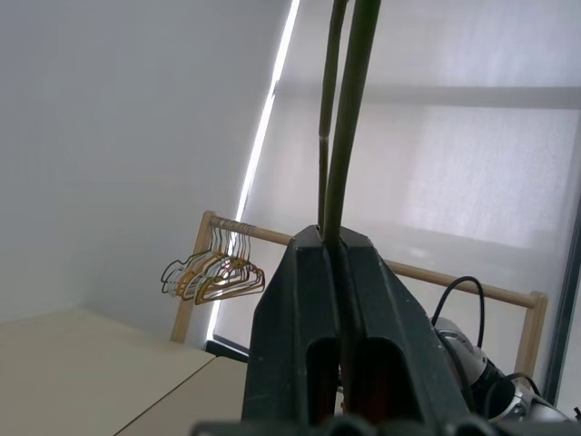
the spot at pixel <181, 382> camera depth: 66.5 cm
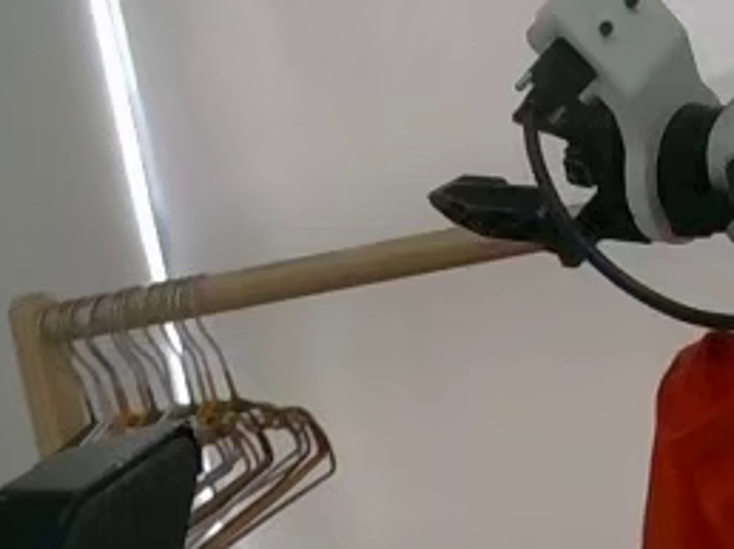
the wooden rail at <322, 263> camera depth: 81.8 cm
